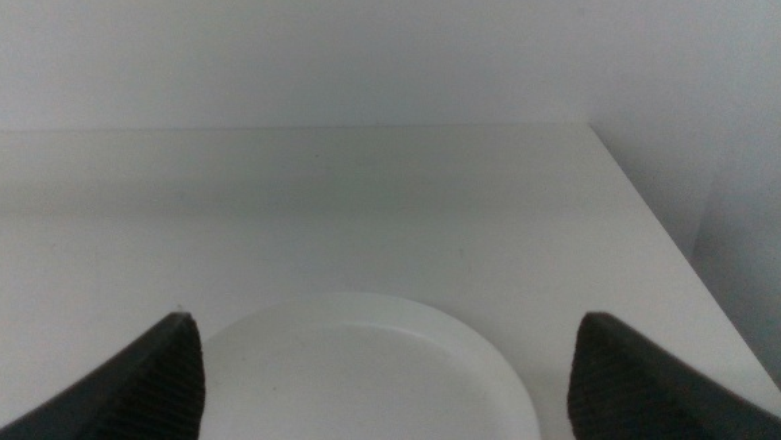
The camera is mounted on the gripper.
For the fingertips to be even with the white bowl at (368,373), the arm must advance 17.5 cm.
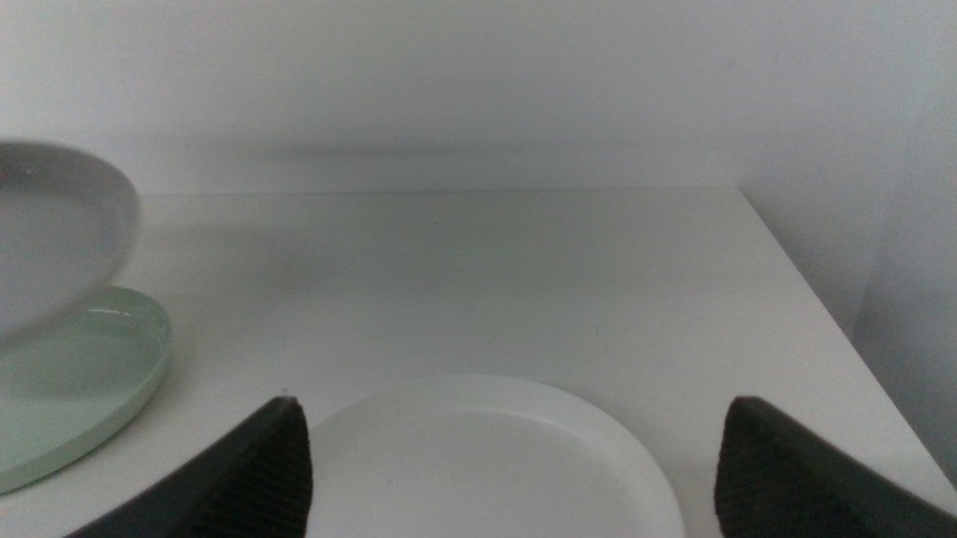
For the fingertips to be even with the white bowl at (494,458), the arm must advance 17.8 cm.
